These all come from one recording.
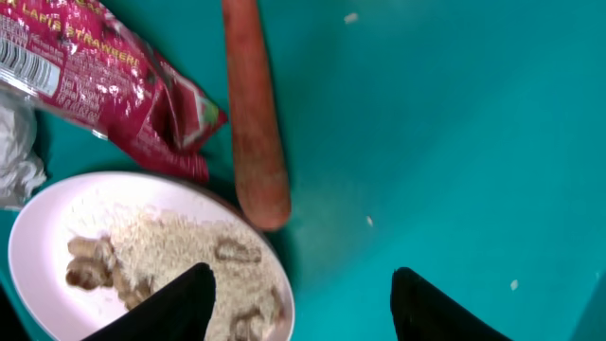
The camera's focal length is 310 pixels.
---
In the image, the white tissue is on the left.
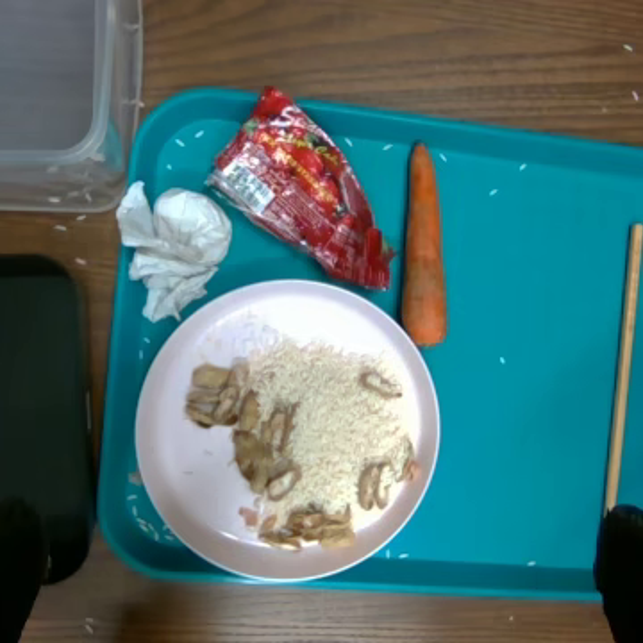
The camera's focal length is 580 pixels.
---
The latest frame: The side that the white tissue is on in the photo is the left.
